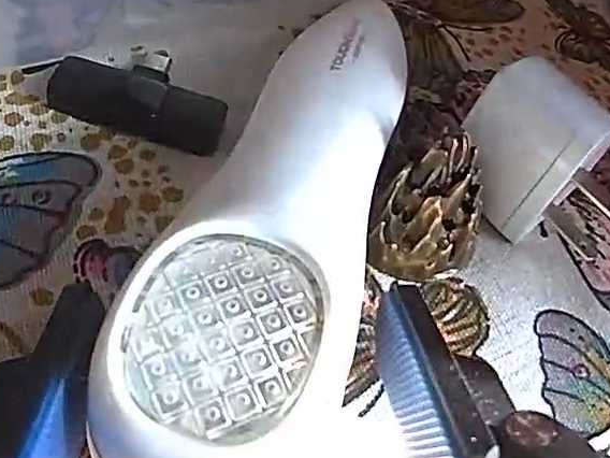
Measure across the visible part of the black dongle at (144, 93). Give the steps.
Actual size ≈ 4.5 cm
Edge pixels: (57, 65), (225, 119)
Apparent size = √((225 - 57)² + (119 - 65)²) = 176 px
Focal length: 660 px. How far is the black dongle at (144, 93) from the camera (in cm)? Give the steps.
Distance = focal length · actual size / apparent size = 660 · 4.5 / 176 = 16.9 cm
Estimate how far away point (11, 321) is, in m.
0.121
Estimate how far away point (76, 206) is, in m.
0.142
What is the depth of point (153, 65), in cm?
17.3
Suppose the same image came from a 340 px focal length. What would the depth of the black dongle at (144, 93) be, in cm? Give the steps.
Distance = focal length · actual size / apparent size = 340 · 4.5 / 176 = 8.7 cm
